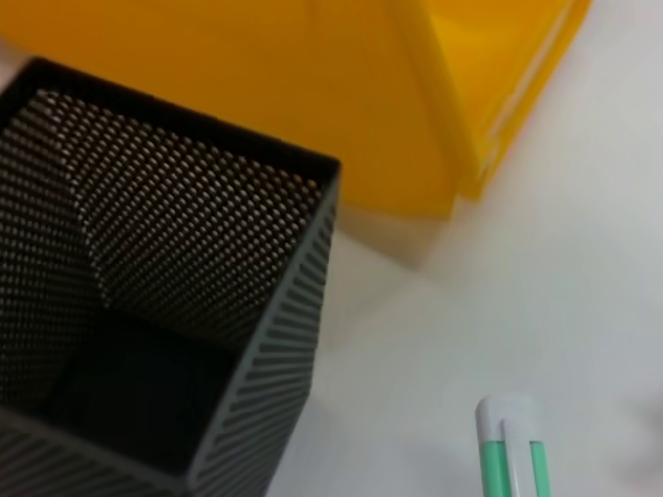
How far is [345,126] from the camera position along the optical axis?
0.26 metres

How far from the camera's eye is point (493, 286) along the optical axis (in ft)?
0.94

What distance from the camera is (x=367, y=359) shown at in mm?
265

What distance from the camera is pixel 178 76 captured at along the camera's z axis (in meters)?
0.28

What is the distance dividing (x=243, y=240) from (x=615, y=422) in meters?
0.14

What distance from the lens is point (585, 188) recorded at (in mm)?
316

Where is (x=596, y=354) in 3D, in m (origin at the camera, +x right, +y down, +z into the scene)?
(0.089, 0.036, 0.274)

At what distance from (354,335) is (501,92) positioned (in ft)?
0.30

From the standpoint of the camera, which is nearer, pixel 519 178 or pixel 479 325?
pixel 479 325

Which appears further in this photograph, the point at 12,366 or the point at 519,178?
the point at 519,178

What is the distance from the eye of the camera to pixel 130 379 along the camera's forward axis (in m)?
0.25

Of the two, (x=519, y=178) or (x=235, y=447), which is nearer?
(x=235, y=447)

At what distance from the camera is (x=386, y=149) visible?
0.26 m

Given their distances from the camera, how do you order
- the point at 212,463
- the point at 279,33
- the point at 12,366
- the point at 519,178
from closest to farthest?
1. the point at 212,463
2. the point at 12,366
3. the point at 279,33
4. the point at 519,178

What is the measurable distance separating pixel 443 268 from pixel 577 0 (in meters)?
0.11

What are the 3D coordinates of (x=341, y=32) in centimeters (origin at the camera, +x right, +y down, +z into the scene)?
(0.3, -6.1, 22.9)

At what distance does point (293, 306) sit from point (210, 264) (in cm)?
5.3

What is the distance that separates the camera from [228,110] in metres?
0.29

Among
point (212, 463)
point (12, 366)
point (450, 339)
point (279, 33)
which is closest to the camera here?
point (212, 463)

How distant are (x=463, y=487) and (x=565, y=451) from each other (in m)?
0.04

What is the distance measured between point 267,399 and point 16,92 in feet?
0.28

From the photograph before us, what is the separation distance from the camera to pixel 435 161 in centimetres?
24.8

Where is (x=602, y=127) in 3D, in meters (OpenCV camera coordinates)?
(0.113, -0.050, 0.337)
